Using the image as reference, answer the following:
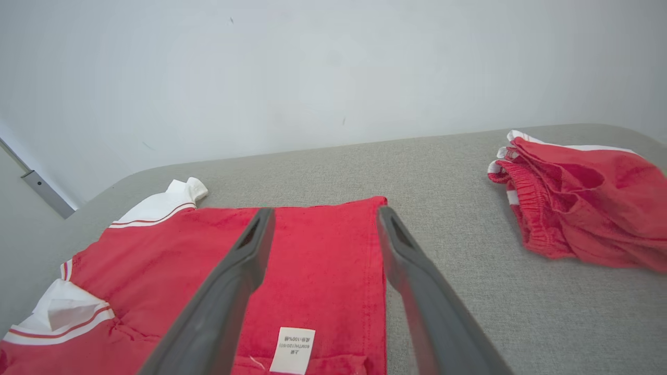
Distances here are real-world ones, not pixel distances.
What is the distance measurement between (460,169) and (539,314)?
0.619 ft

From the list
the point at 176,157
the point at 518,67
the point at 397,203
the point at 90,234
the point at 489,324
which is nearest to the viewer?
the point at 489,324

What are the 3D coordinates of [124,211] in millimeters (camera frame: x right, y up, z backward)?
(-357, -43, -433)

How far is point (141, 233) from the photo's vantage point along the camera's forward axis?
1.151ft

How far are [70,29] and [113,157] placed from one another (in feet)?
1.158

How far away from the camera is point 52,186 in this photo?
0.896 meters

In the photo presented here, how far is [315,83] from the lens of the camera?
539 millimetres

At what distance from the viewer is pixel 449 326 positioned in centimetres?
6.1

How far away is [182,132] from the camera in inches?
26.22

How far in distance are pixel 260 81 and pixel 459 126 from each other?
0.439 metres

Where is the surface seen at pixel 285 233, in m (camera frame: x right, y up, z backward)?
(-0.053, -0.053, -0.290)

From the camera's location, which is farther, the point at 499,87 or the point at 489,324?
the point at 499,87

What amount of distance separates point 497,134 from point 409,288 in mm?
420

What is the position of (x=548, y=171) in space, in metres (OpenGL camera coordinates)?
(0.183, 0.013, -0.211)

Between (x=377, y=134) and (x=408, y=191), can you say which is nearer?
(x=408, y=191)

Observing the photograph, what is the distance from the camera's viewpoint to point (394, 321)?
0.653ft

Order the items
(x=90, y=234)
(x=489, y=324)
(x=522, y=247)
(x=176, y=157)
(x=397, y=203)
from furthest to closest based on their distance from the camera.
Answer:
1. (x=176, y=157)
2. (x=90, y=234)
3. (x=397, y=203)
4. (x=522, y=247)
5. (x=489, y=324)

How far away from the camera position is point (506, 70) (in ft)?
1.535

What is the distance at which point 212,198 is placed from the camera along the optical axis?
39.1 centimetres

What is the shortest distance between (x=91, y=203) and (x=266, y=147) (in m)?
0.386

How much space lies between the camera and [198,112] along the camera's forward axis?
62.5 centimetres

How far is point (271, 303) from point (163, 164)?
0.699 m

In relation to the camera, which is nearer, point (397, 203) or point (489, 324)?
point (489, 324)
